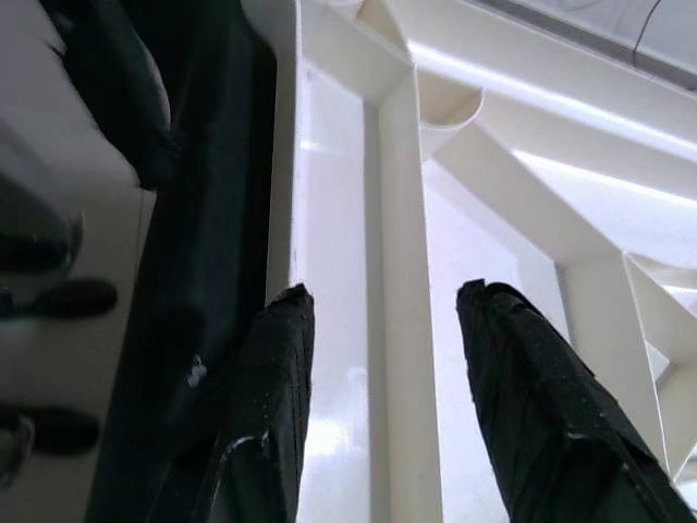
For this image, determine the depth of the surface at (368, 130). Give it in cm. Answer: Approx. 22.1 cm
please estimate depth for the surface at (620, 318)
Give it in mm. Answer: Approx. 236 mm
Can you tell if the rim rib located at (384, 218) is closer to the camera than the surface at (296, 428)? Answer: No
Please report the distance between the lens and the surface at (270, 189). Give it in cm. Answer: Approx. 16.0 cm
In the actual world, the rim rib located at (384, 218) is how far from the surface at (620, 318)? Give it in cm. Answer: Approx. 14.4 cm
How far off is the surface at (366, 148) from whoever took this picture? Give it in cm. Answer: Approx. 21.6 cm
